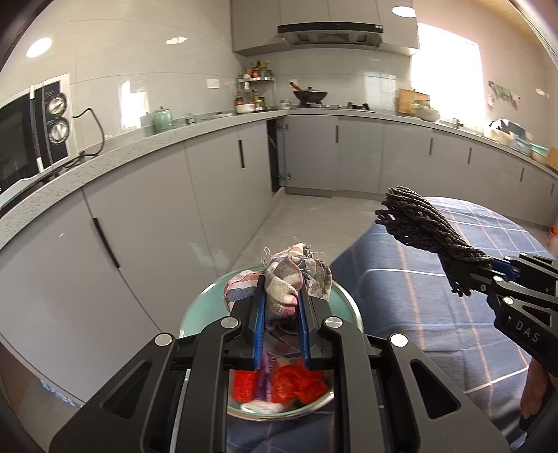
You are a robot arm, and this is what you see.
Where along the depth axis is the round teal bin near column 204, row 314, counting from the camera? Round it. approximately 0.3 m
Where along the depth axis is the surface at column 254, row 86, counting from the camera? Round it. approximately 1.9 m
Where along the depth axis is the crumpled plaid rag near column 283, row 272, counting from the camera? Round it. approximately 0.1 m
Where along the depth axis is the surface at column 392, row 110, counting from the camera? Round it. approximately 1.7 m
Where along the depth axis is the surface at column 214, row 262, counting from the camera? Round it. approximately 0.9 m
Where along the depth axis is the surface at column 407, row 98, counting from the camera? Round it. approximately 1.5 m
